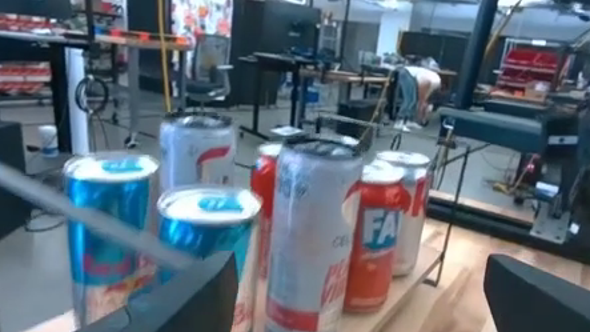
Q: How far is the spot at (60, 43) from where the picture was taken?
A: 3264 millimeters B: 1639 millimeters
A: A: 3264 millimeters
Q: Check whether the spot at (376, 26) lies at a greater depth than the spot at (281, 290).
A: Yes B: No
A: A: Yes
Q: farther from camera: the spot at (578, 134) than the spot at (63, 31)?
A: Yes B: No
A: B: No
